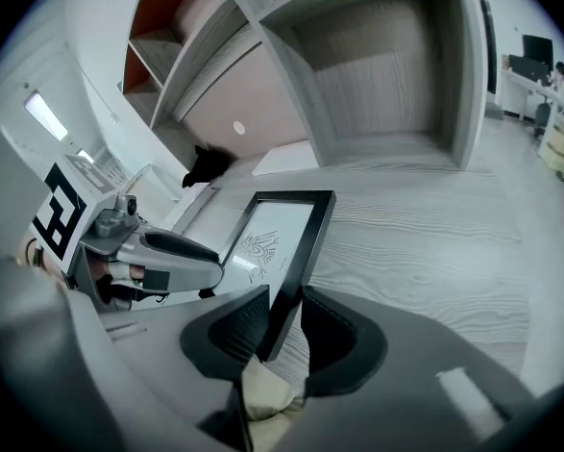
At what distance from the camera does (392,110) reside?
0.645 ft

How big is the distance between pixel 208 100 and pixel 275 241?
1.753ft

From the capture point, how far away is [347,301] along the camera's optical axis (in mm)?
79

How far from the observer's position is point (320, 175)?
0.261m

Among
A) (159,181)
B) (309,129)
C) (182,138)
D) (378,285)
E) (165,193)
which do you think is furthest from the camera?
(165,193)

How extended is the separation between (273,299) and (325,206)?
95mm

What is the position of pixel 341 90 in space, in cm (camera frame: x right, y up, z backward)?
(12.1, 27.7, -21.4)

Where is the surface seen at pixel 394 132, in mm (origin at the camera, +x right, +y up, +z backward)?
(248, 204, -231)

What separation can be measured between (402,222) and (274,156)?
0.356 m

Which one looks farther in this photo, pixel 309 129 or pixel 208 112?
pixel 208 112

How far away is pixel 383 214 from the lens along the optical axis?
6.36 inches

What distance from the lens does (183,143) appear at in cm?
52.6

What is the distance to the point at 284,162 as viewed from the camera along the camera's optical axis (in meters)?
0.346

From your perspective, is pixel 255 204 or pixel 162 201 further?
pixel 162 201

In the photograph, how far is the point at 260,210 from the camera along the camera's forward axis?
6.38 inches

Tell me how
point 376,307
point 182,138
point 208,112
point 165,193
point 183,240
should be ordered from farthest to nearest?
point 165,193, point 182,138, point 208,112, point 183,240, point 376,307

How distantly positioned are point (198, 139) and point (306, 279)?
744 millimetres

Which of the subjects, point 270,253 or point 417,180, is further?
point 417,180

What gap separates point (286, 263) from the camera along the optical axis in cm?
12.6

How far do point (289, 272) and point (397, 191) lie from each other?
184mm

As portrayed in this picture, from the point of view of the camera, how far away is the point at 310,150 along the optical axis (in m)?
0.315

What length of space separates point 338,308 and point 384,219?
14.0 centimetres

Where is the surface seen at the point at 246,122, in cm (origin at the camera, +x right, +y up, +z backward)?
(-11.6, 32.7, -39.2)
